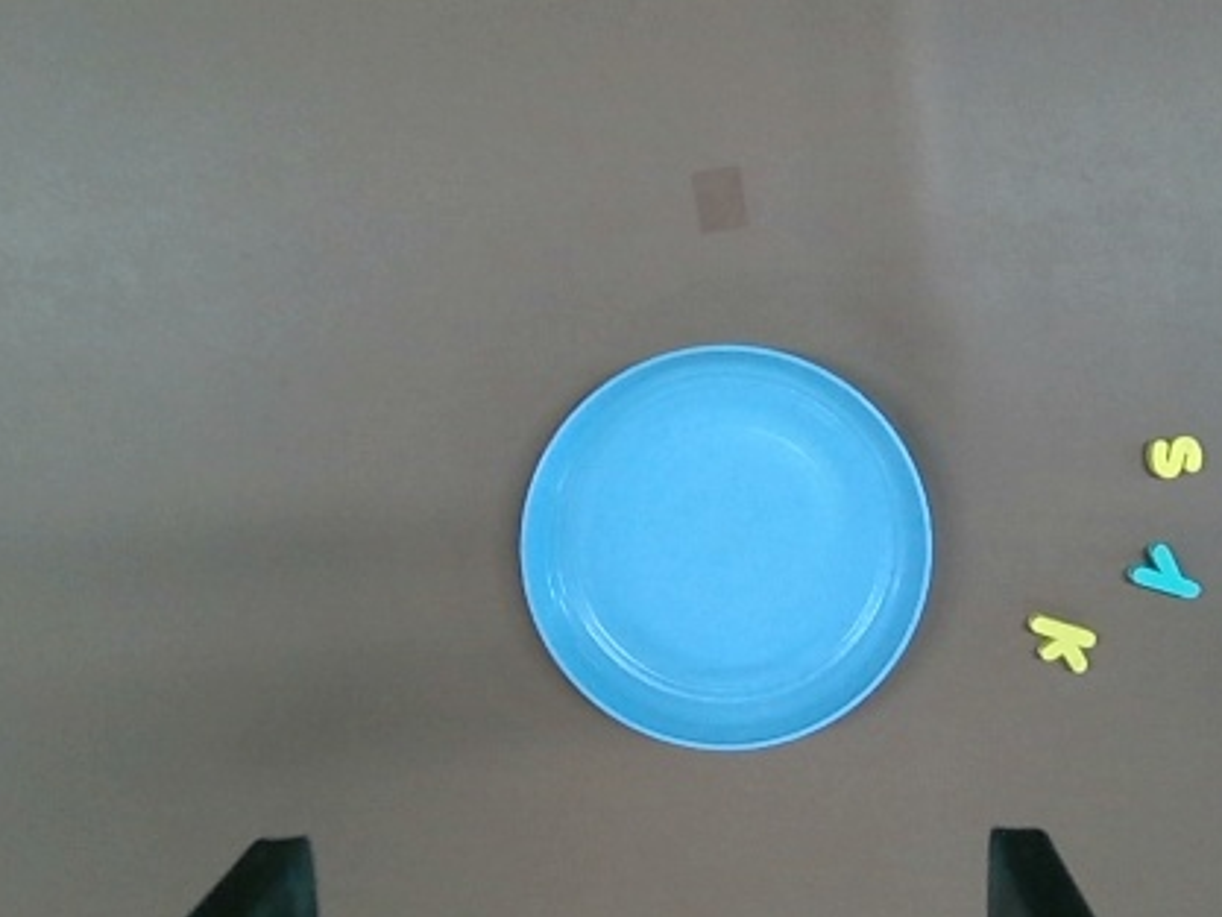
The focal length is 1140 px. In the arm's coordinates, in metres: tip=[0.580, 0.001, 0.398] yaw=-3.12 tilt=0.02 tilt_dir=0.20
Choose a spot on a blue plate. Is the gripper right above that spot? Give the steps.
Blue plate: pixel (725, 537)
Spot straight below the gripper: (723, 478)
Offset right in the image ≈ -0.001 m
Offset up in the image ≈ -0.029 m
Image right, in the arm's axes = (cos(yaw), sin(yaw)) = (cos(-3.12), sin(-3.12)) = (-1.000, -0.022)
Image up, in the arm's axes = (-sin(yaw), cos(yaw)) = (0.022, -1.000)
Move = offset right · image right + offset up · image up = -0.001 · (-1.000, -0.022) + (-0.029) · (0.022, -1.000) = (0.000, 0.029) m
New position = tip + move = (0.580, 0.001) + (0.000, 0.029) = (0.580, 0.030) m
Length of the move = √(0.000² + 0.029²) = 0.029 m
Lined up (within 0.02 m)? 0.029 ≥ 0.02, so no
